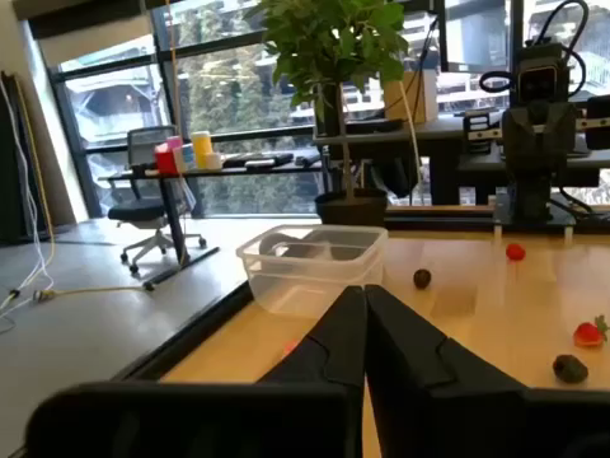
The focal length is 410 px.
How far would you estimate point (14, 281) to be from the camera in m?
3.217

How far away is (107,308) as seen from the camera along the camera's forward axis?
2600 millimetres

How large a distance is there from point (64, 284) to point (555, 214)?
3328 millimetres

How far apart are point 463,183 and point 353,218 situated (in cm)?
51.2

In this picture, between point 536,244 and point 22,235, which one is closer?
point 536,244

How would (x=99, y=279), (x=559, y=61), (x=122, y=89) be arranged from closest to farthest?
(x=559, y=61)
(x=99, y=279)
(x=122, y=89)

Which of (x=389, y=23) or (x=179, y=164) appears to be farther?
(x=179, y=164)

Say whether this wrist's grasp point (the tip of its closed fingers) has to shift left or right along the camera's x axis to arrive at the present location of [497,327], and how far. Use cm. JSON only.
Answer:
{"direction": "right", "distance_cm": 19.3}

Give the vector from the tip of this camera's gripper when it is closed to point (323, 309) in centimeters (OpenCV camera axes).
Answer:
(0.7, 7.6, 37.9)

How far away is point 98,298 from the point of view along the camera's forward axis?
9.118ft

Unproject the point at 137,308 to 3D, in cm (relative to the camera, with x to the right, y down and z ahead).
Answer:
(-100.9, 48.2, 253.9)

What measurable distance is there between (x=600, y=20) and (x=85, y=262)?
4.007m

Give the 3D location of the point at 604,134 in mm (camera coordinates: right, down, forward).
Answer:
(375, -119, 492)

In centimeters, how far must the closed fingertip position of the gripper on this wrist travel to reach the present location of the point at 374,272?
38.2

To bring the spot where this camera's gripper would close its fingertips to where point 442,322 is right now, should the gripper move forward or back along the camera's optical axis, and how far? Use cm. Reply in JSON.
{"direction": "forward", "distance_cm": 35.1}

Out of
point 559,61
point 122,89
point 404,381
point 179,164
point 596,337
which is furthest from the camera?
point 122,89

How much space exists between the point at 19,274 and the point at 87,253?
526 millimetres

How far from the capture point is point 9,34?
3796 mm

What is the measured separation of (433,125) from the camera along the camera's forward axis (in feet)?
3.876

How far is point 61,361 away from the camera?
2.070m

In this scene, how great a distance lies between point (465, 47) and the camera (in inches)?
83.13

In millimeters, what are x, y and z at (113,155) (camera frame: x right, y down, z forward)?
(-1833, -702, 4051)

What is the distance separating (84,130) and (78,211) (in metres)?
0.811

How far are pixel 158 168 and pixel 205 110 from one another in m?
1.163

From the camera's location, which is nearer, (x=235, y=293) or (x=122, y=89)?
(x=235, y=293)

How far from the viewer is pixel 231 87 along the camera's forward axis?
3.409 meters

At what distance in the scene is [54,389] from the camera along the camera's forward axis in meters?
1.841
